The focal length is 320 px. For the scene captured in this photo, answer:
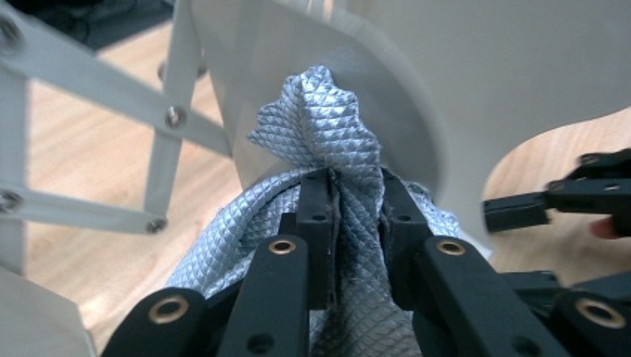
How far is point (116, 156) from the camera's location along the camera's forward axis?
0.806ft

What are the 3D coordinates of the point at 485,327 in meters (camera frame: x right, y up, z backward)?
(0.026, -0.023, -0.049)

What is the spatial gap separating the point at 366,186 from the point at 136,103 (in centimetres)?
8.4

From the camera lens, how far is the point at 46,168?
0.24 meters

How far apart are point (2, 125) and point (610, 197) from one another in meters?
0.25

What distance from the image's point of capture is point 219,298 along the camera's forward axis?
0.07m

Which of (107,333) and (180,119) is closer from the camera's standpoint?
(180,119)

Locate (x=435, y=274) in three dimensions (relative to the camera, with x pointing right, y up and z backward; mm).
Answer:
(23, -19, -63)

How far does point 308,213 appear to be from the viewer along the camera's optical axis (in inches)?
3.07

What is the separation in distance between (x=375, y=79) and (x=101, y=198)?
8.50 inches

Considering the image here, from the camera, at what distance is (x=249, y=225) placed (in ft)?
0.31

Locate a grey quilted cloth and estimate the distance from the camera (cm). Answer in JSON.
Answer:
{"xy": [316, 118], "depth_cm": 8.8}

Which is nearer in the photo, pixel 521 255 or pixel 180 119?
pixel 180 119

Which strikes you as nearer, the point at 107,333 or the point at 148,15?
the point at 107,333

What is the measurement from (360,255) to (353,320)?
0.02 meters

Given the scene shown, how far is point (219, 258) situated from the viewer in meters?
0.09

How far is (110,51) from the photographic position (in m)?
0.33

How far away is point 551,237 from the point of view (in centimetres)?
20.9
